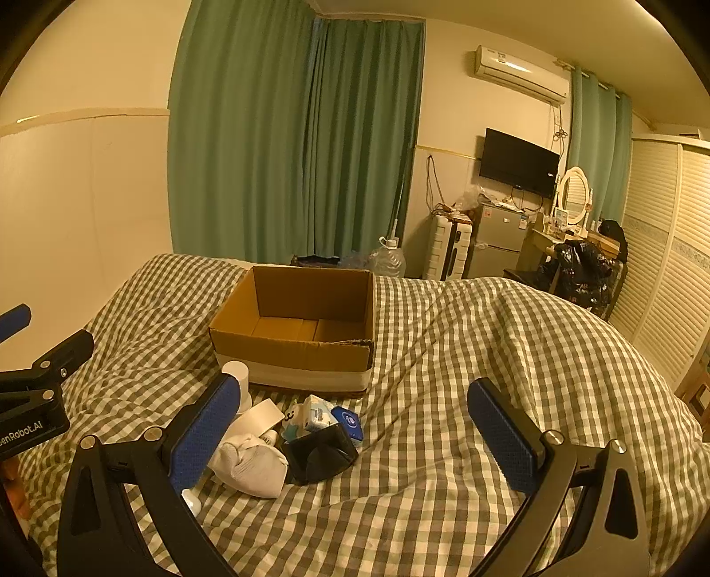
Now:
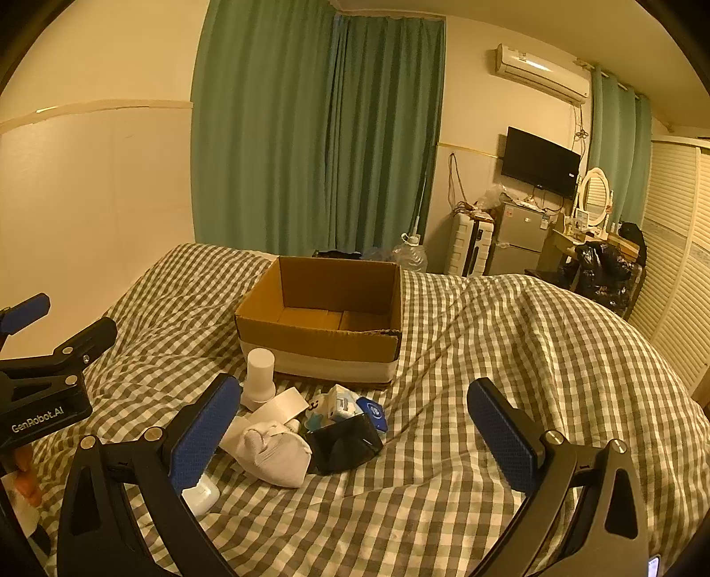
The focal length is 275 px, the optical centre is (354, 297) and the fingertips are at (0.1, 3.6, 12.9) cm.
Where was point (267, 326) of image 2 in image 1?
[241, 338]
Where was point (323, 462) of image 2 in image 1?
[299, 473]
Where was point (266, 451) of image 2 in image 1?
[242, 464]
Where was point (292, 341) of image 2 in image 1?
[266, 352]
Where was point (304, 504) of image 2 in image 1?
[282, 514]
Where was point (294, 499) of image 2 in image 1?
[272, 510]
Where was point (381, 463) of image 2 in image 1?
[356, 472]
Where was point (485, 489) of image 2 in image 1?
[460, 497]
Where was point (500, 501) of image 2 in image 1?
[475, 508]
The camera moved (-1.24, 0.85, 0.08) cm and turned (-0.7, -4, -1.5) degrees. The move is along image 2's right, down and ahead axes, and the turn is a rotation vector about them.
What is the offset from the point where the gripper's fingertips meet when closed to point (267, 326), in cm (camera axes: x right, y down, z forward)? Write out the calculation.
Match in image 1: (241, 338)
Lens distortion: small
With the camera's turn undone = (241, 338) rotated by (0.7, 4, 1.5) degrees = (262, 331)
Shift in x = 262 - 267 = -5 px, too small to triangulate
Depth ~ 32.9 cm
Right of the camera ~ -10.8 cm
Down from the camera ~ 3.5 cm
From the fingertips = (right, down, depth) - fingertips = (-10.8, 3.5, 32.9) - (0.1, 3.6, 12.9) = (-10.9, -0.1, 20.0) cm
Between the fingers? no
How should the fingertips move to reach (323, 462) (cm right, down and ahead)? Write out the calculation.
Match in image 1: (299, 473)
Lens distortion: too large to triangulate
Depth ~ 23.8 cm
Right of the camera ~ -3.1 cm
Down from the camera ~ 16.5 cm
From the fingertips = (right, down, depth) - fingertips = (-3.1, 16.5, 23.8) - (0.1, 3.6, 12.9) = (-3.2, 12.9, 10.9) cm
Between the fingers? no
